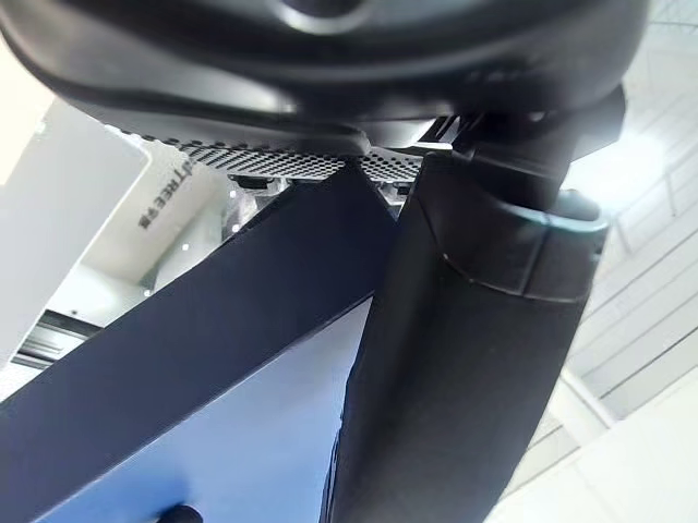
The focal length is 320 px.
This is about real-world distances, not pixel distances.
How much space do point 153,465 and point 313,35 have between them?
17.7 cm

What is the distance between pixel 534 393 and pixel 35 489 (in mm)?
142

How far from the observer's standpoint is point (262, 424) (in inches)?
4.40

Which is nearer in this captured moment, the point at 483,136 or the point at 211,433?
the point at 483,136

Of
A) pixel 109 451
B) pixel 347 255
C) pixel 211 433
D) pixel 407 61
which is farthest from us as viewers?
pixel 211 433

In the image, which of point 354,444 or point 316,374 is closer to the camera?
point 354,444

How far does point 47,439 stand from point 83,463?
0.01 metres

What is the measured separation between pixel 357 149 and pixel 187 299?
2.44 inches

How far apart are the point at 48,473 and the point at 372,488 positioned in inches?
4.12

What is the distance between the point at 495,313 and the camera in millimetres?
49

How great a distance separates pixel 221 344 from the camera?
8.8 centimetres

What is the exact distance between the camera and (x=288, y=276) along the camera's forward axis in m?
0.09

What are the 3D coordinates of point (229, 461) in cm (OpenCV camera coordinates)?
(-6.2, 8.6, 15.4)

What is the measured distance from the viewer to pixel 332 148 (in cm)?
6.4

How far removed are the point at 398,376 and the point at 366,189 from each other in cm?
5.3

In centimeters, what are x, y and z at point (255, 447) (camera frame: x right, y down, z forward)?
(-4.1, 6.6, 12.7)

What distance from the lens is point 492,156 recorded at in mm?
50

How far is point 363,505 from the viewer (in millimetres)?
61

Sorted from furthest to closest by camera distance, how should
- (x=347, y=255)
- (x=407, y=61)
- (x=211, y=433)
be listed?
1. (x=211, y=433)
2. (x=347, y=255)
3. (x=407, y=61)

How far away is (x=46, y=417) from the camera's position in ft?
0.32

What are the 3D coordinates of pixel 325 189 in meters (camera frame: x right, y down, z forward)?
(-0.010, -0.024, 0.089)

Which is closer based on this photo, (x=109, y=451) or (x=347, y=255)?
(x=347, y=255)

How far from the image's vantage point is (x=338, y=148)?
0.211 feet
